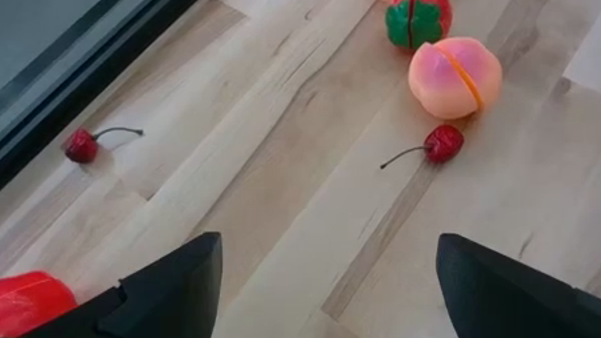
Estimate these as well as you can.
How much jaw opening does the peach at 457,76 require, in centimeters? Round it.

approximately 5 centimeters

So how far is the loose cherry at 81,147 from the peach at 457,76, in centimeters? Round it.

approximately 25 centimeters

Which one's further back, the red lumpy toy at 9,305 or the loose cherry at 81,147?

the loose cherry

